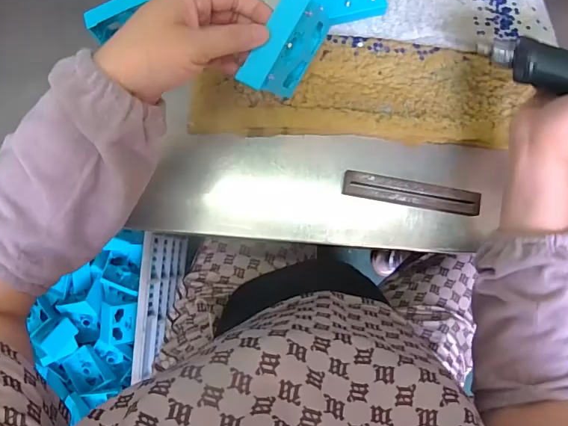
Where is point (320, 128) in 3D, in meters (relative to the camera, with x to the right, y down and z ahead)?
(0.035, -0.080, 0.433)

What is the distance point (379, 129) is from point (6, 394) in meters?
0.381

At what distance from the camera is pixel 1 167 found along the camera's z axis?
0.876 ft

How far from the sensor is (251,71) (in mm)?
314

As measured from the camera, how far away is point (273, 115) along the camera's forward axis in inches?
16.93

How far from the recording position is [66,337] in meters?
0.800

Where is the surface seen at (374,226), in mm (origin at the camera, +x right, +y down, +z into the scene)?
(88, 13, 442)

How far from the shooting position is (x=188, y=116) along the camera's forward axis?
0.445 meters

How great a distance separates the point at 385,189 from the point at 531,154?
5.76 inches

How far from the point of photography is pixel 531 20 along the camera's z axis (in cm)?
42.2

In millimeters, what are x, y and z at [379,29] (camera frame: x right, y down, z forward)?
(97, -181, 426)

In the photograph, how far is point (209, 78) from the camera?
1.392 feet

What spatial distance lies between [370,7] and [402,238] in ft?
0.749

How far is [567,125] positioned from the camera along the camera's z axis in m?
0.306

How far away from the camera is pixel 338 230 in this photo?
44.2 cm
